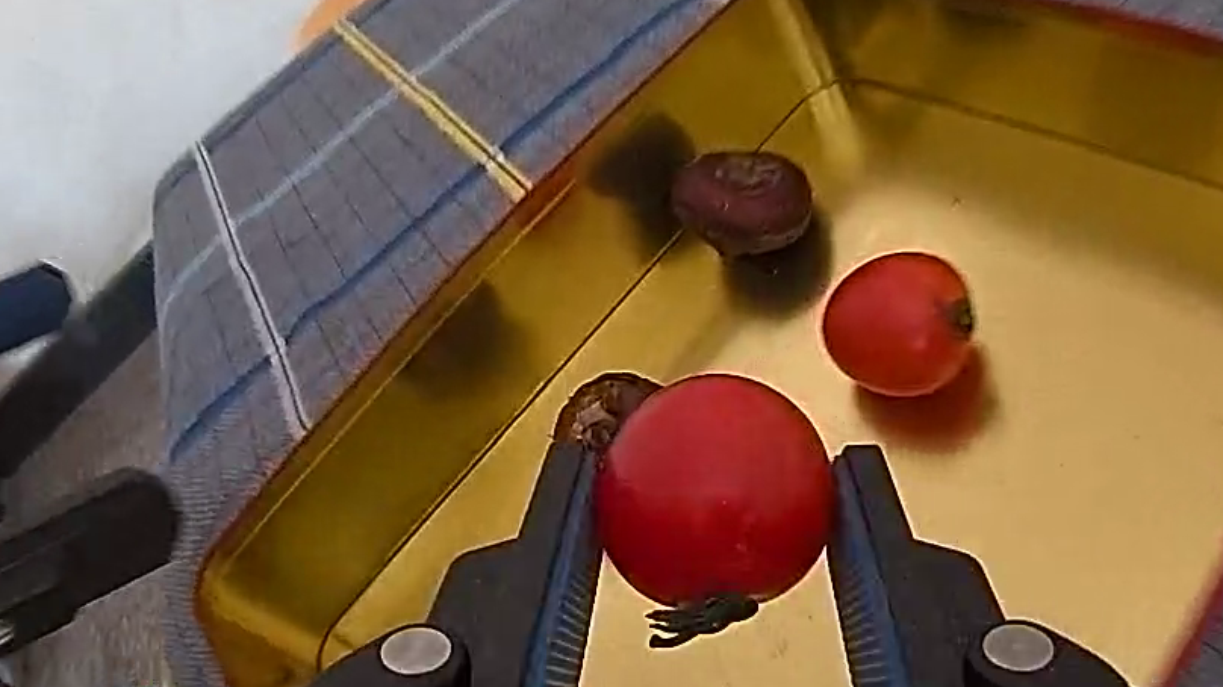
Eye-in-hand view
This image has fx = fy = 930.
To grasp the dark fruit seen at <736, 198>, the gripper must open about 4cm.
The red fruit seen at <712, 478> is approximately 3cm in width.
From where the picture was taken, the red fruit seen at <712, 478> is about 10cm away.
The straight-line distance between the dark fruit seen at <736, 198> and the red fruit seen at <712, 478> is 14cm.
